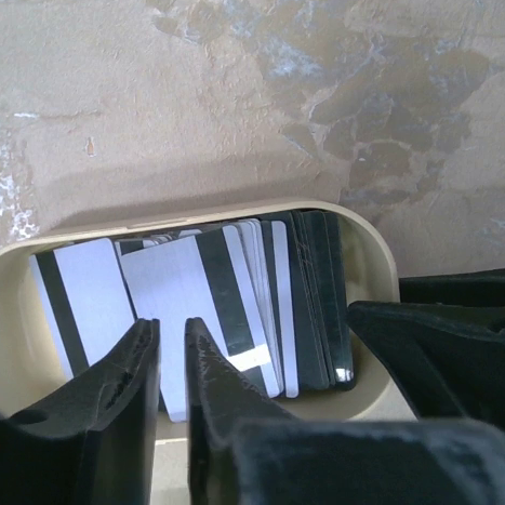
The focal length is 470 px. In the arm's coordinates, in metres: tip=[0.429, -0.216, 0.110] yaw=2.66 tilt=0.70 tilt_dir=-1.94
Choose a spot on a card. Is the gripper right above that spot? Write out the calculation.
Card: pixel (89, 310)
Going straight down, the gripper lands at: (192, 283)
Offset right in the picture ~ -0.049 m
Offset up in the picture ~ -0.014 m
Picture right, in the arm's axes = (cos(yaw), sin(yaw)) = (cos(2.66), sin(2.66)) = (-0.886, 0.463)
Picture up, in the arm's axes = (-sin(yaw), cos(yaw)) = (-0.463, -0.886)
Move = offset right * picture right + offset up * picture up = -0.049 * (-0.886, 0.463) + (-0.014) * (-0.463, -0.886) = (0.050, -0.010) m
Target = tip + move = (0.429, -0.216) + (0.050, -0.010) = (0.479, -0.226) m
Length of the move = sqrt(0.050**2 + (-0.010)**2) = 0.051 m
Lined up (within 0.02 m)? 0.051 >= 0.02, so no
